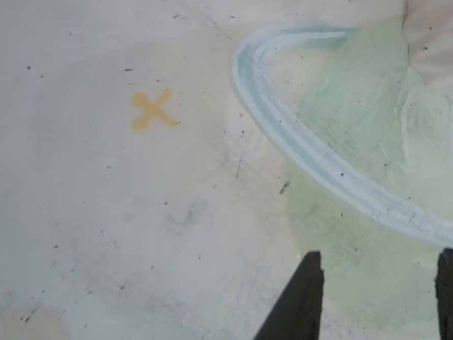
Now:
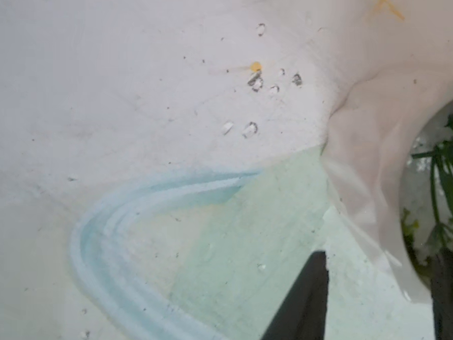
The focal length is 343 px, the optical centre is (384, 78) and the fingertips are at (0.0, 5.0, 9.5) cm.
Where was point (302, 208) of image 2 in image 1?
[391, 62]
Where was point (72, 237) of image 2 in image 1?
[233, 59]
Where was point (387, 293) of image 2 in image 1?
out of view
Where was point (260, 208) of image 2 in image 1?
[360, 57]
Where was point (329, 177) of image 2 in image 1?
[409, 42]
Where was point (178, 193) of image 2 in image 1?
[303, 37]
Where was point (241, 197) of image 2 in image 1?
[346, 47]
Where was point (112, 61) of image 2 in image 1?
out of view
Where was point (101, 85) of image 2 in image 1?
out of view
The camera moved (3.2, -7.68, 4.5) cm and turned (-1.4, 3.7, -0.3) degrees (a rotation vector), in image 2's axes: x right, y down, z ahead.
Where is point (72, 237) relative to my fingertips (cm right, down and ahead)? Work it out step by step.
Same point in image 1: (233, 59)
Lens distortion: small
With the camera's turn undone = (233, 59) rotated by (1.4, -3.7, 0.3) degrees = (206, 49)
Shift in y = 49 - 237 = -188 px
Pixels from centre = 49 - 78 = -29 px
Depth = (focal length * move down - pixels from centre * move ahead) / shift = (343 * (-7.68) - (-29) * 4.5) / (-188) = (-2634.24 - (-130.5)) / (-188) = -2503.74 / (-188) = 13.3 cm
Right of the camera ≈ -12.1 cm
Down from the camera ≈ 5.8 cm
Offset = (right, down, depth) - fingertips = (-12.1, 5.8, 13.3) - (0.0, 5.0, 9.5) = (-12.1, 0.8, 3.8) cm
Between the fingers? no
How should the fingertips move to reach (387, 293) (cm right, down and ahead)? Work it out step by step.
Same point in image 1: out of view, so can't triangulate
Estimated depth ≈ 18.9 cm
Right of the camera ≈ 0.2 cm
Down from the camera ≈ 11.1 cm
Offset = (right, down, depth) - fingertips = (0.2, 11.1, 18.9) - (0.0, 5.0, 9.5) = (0.2, 6.1, 9.4) cm
Between the fingers? no
